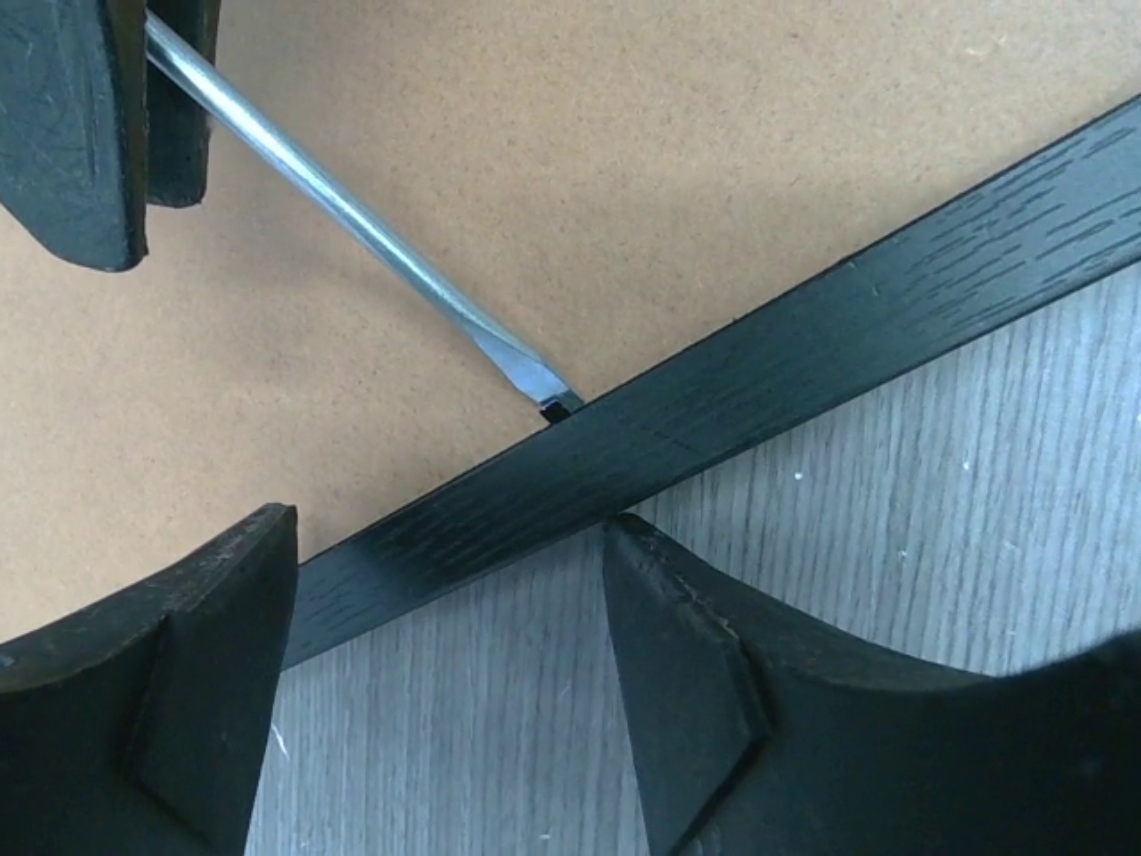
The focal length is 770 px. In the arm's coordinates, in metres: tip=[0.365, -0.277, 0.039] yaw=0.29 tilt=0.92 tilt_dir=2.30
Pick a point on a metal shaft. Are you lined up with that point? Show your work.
Metal shaft: at (175, 57)
Spot straight below the gripper: (448, 525)
Offset right in the image ≈ -0.014 m
Offset up in the image ≈ 0.073 m
Image right, in the arm's axes = (cos(yaw), sin(yaw)) = (cos(0.29), sin(0.29)) = (0.958, 0.286)
Image up, in the arm's axes = (-sin(yaw), cos(yaw)) = (-0.286, 0.958)
Move = offset right × image right + offset up × image up = -0.014 × (0.958, 0.286) + 0.073 × (-0.286, 0.958) = (-0.034, 0.066) m
Target = tip + move = (0.365, -0.277) + (-0.034, 0.066) = (0.331, -0.211) m
Distance to move = √((-0.034)² + 0.066²) = 0.074 m
Lined up (within 0.02 m)? 0.074 ≥ 0.02, so no
